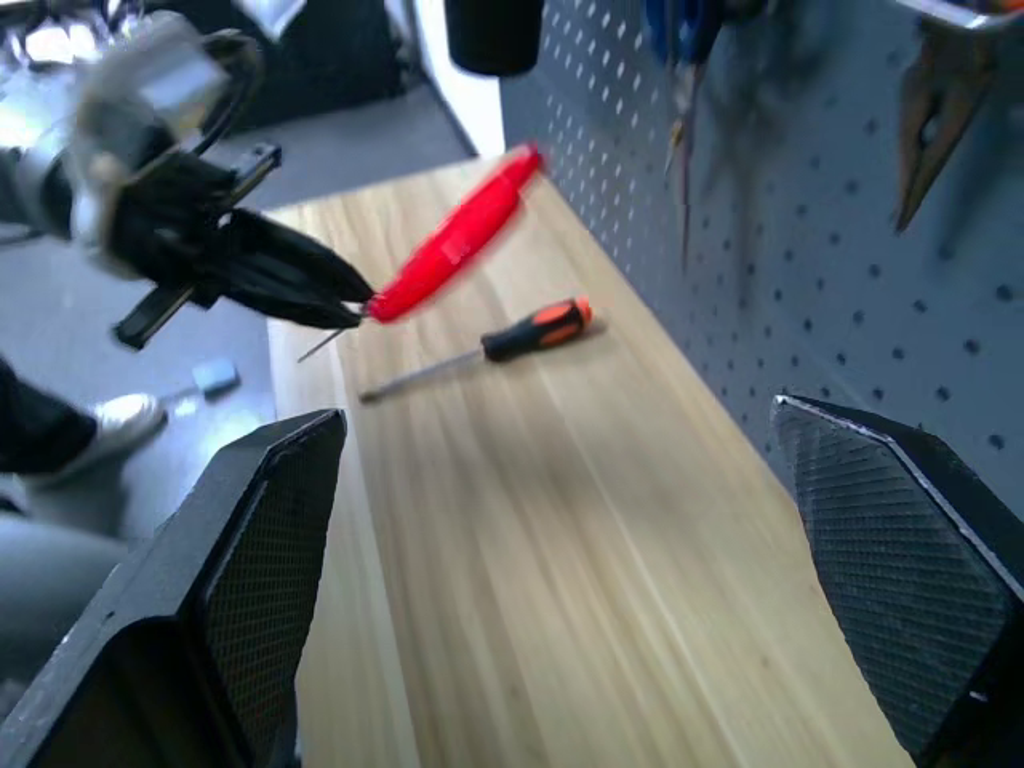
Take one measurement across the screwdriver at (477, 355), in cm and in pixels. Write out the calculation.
True size ≈ 18.0 cm
Opposite edges: (364, 401), (591, 310)
Size in pixels = √((591 − 364)² + (401 − 310)²) = 245 px
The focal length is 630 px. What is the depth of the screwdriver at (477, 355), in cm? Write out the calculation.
Depth = focal length × true size / size in pixels = 630 × 18.0 / 245 = 46.3 cm
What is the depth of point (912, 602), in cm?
7.0
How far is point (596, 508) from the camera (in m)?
0.37
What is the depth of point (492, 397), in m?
0.45
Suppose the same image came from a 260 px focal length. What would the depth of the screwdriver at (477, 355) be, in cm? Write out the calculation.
Depth = focal length × true size / size in pixels = 260 × 18.0 / 245 = 19.1 cm
